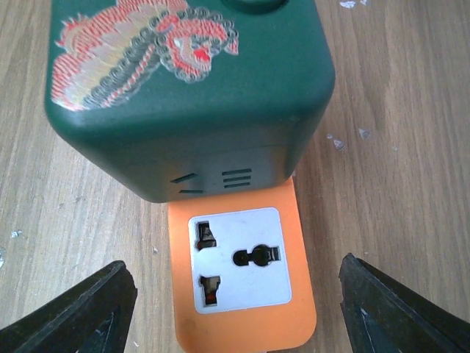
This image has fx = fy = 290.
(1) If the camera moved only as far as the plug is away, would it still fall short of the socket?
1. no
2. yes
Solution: 2
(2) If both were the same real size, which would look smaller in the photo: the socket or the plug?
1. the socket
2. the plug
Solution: 1
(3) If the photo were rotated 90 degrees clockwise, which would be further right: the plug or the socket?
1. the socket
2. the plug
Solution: 2
